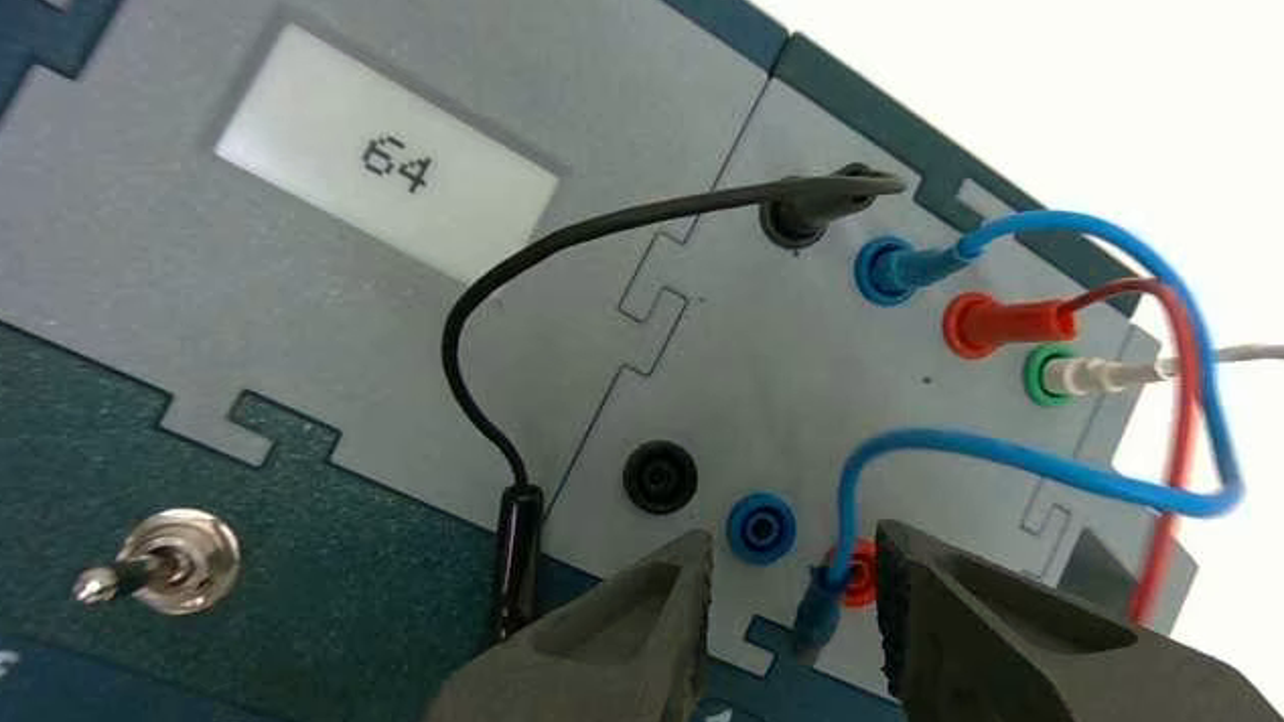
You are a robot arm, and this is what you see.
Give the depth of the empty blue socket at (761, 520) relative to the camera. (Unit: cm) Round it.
17 cm
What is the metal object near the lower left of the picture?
It is a silver toggle switch mounted on a dark green panel.
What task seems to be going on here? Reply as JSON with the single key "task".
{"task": "plugging or unplugging coloured cables in a panel of sockets"}
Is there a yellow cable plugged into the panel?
No, there isn't.
